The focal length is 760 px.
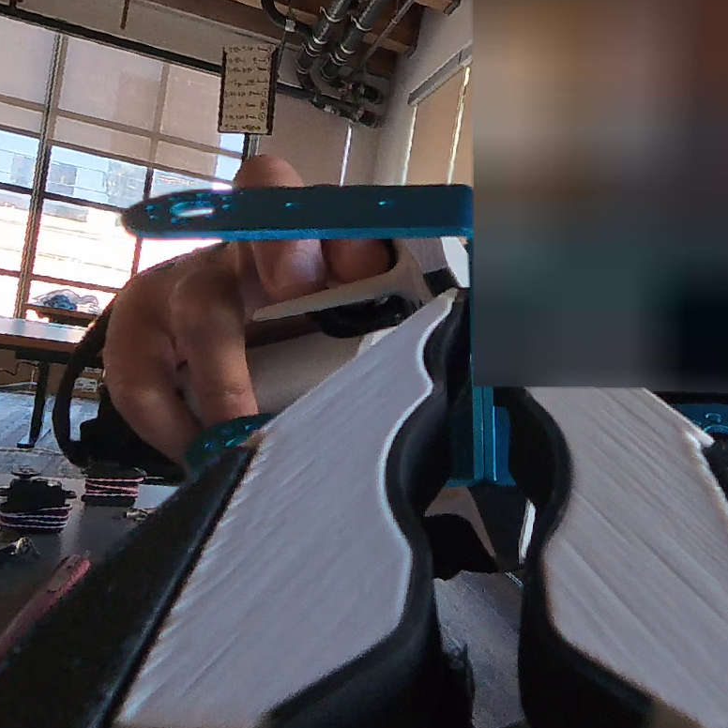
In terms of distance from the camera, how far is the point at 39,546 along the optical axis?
63.0 cm

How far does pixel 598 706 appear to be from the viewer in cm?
6.6

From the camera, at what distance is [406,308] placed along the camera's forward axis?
0.721 feet

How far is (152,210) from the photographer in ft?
0.474

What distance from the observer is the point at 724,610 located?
0.224 feet

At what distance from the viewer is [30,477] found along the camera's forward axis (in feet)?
2.240
